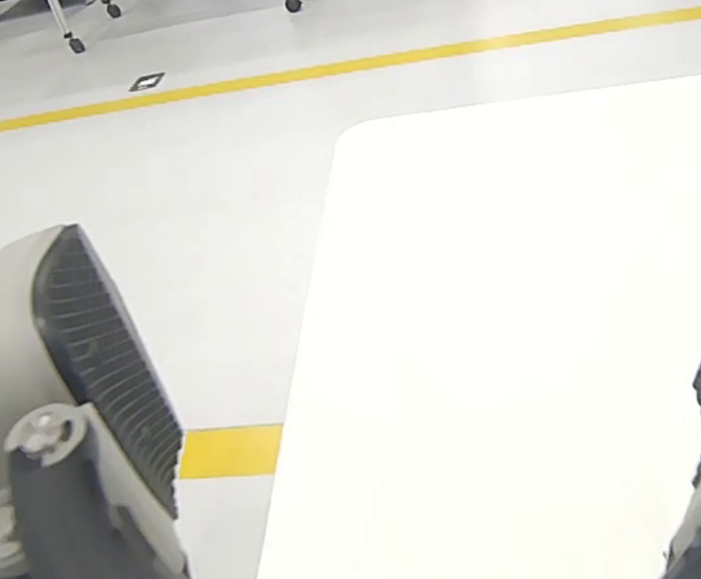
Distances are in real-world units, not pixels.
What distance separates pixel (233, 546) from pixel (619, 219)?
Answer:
95.1 centimetres
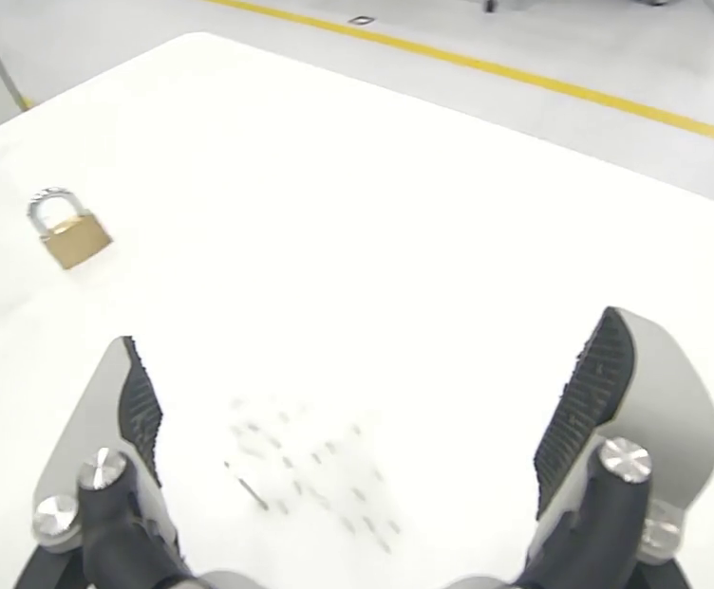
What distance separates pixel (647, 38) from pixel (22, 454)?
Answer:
288.6 centimetres
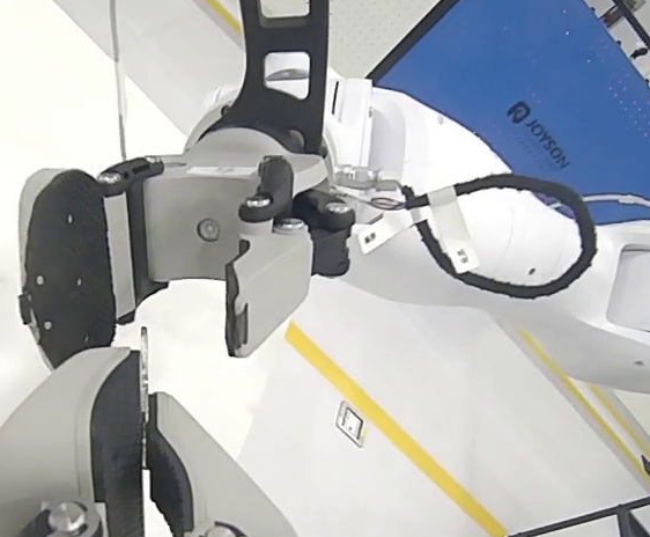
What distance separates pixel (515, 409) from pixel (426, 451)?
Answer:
107.5 centimetres
